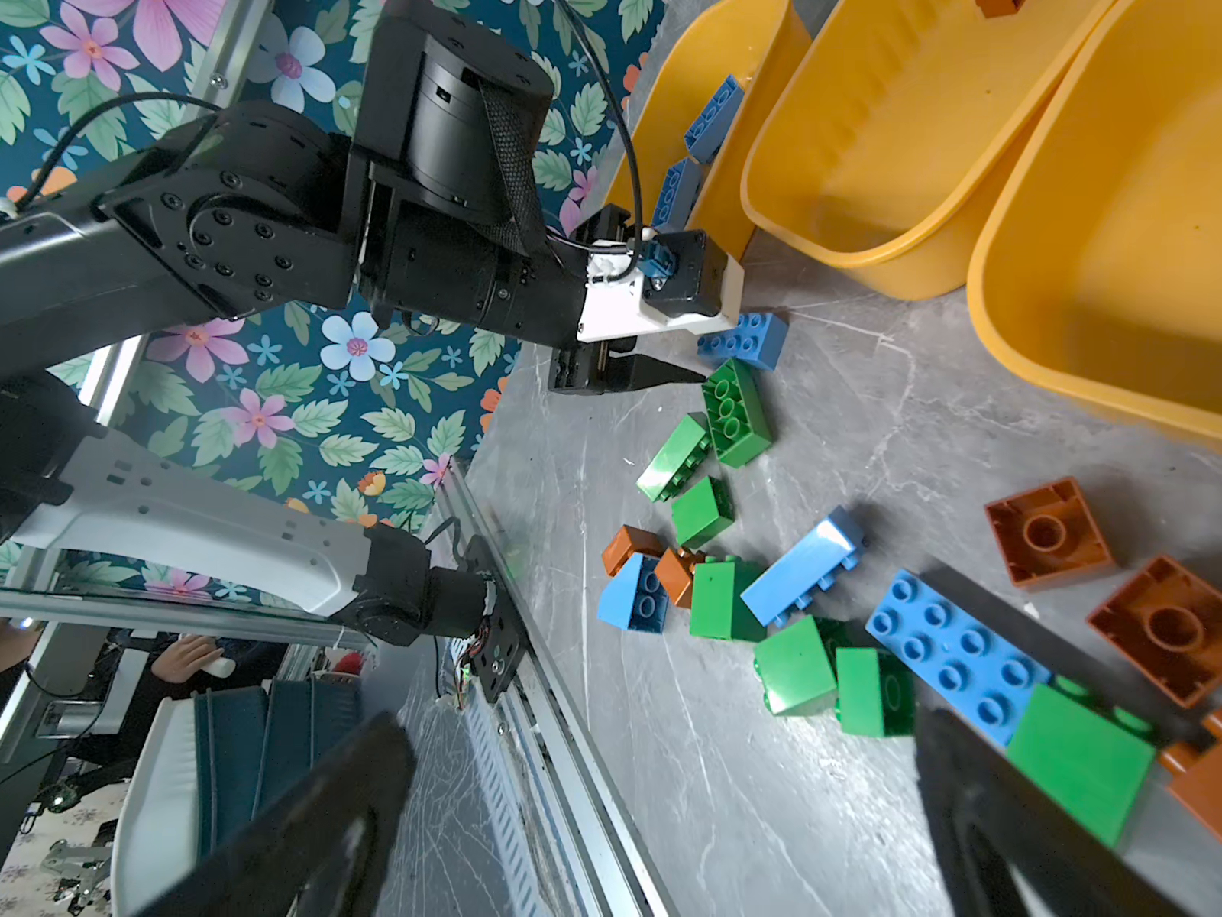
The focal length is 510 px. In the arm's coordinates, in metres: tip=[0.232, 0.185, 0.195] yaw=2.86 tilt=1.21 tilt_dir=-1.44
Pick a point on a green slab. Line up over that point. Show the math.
Green slab: at (875, 679)
Spot straight below the gripper: (995, 758)
Error right in the picture ~ -0.027 m
Error up in the picture ~ 0.028 m
Picture right, in the arm's axes = (cos(yaw), sin(yaw)) = (cos(2.86), sin(2.86)) = (-0.961, 0.278)
Picture up, in the arm's axes = (-sin(yaw), cos(yaw)) = (-0.278, -0.961)
Move = error right * picture right + error up * picture up = -0.027 * (-0.961, 0.278) + 0.028 * (-0.278, -0.961) = (0.018, -0.034) m
New position = tip + move = (0.232, 0.185) + (0.018, -0.034) = (0.250, 0.151) m
Length of the move = sqrt(0.018**2 + (-0.034)**2) = 0.038 m
Lined up to begin with (within 0.02 m)? 0.038 >= 0.02, so no
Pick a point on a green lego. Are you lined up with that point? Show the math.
Green lego: at (1084, 753)
Spot straight below the gripper: (995, 758)
Error right in the picture ~ 0.035 m
Error up in the picture ~ 0.000 m
Picture right, in the arm's axes = (cos(yaw), sin(yaw)) = (cos(2.86), sin(2.86)) = (-0.961, 0.278)
Picture up, in the arm's axes = (-sin(yaw), cos(yaw)) = (-0.278, -0.961)
Move = error right * picture right + error up * picture up = 0.035 * (-0.961, 0.278) + 0.000 * (-0.278, -0.961) = (-0.034, 0.010) m
New position = tip + move = (0.232, 0.185) + (-0.034, 0.010) = (0.198, 0.195) m
Length of the move = sqrt((-0.034)**2 + 0.010**2) = 0.035 m
Lined up (within 0.02 m)? 0.035 >= 0.02, so no
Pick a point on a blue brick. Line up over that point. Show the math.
Blue brick: at (956, 654)
Spot straight below the gripper: (995, 758)
Error right in the picture ~ 0.004 m
Error up in the picture ~ 0.033 m
Picture right, in the arm's axes = (cos(yaw), sin(yaw)) = (cos(2.86), sin(2.86)) = (-0.961, 0.278)
Picture up, in the arm's axes = (-sin(yaw), cos(yaw)) = (-0.278, -0.961)
Move = error right * picture right + error up * picture up = 0.004 * (-0.961, 0.278) + 0.033 * (-0.278, -0.961) = (-0.013, -0.031) m
New position = tip + move = (0.232, 0.185) + (-0.013, -0.031) = (0.219, 0.154) m
Length of the move = sqrt((-0.013)**2 + (-0.031)**2) = 0.034 m
Lined up to begin with (within 0.02 m)? 0.034 >= 0.02, so no
